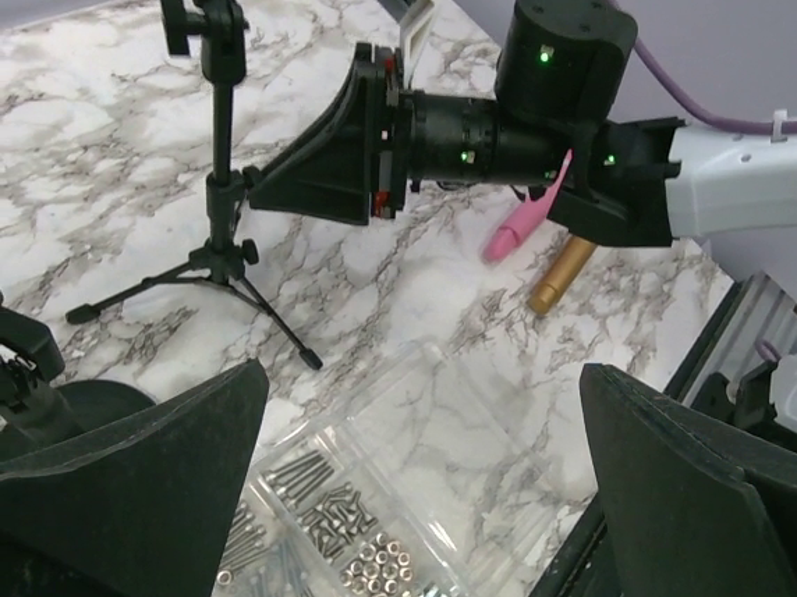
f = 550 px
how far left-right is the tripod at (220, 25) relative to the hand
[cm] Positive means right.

-9.9

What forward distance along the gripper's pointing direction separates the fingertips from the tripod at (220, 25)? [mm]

180

